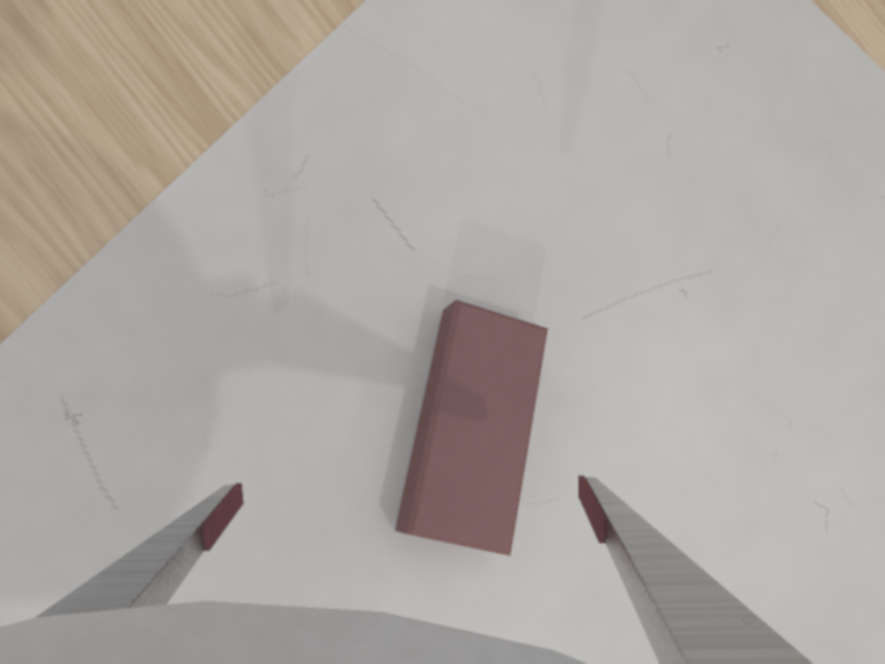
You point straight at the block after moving 1.4 cm right and 0.2 cm up.
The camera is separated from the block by 15.8 cm.
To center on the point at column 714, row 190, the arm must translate right.
